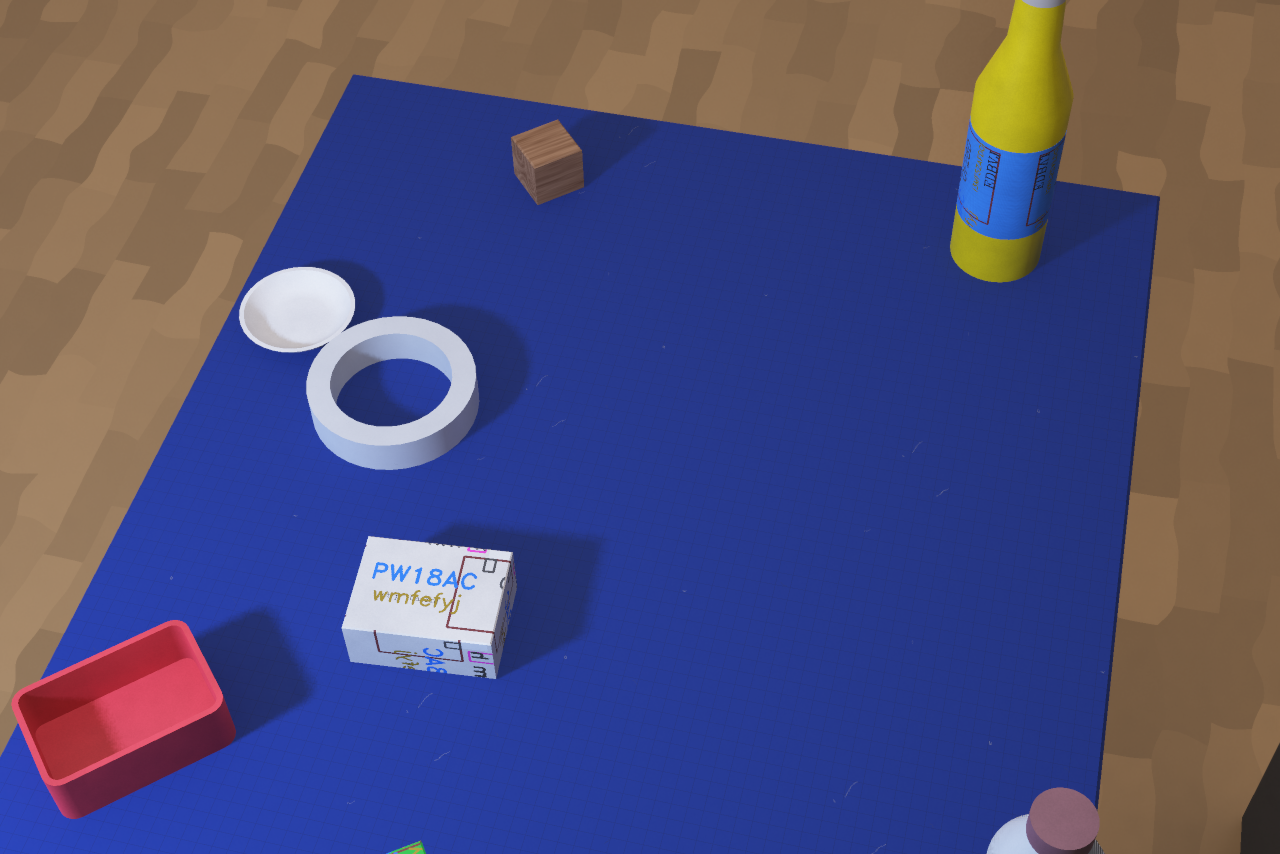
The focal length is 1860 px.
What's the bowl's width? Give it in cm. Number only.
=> 7.4
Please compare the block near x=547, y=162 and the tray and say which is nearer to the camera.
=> tray
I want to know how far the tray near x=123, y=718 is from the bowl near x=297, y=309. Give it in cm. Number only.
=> 31.1
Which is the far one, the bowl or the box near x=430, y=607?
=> bowl
